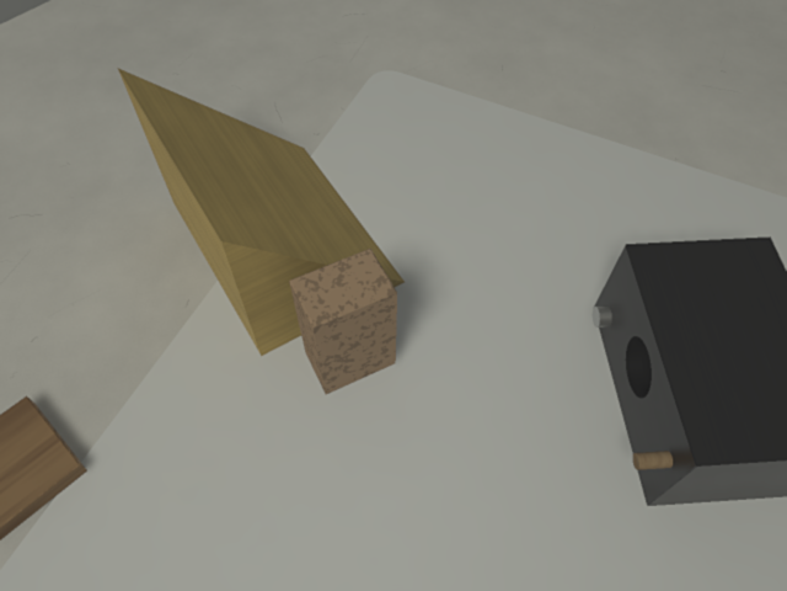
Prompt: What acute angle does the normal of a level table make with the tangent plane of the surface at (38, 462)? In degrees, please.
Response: 90

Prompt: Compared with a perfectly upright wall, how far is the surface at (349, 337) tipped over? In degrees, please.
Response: 0

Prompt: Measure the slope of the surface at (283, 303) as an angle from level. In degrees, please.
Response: 90

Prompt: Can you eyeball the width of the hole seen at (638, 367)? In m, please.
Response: 0.03

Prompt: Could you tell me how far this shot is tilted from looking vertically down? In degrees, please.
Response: 32

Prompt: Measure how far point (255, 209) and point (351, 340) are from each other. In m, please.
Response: 0.08

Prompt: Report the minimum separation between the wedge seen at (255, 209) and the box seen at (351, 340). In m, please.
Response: 0.01

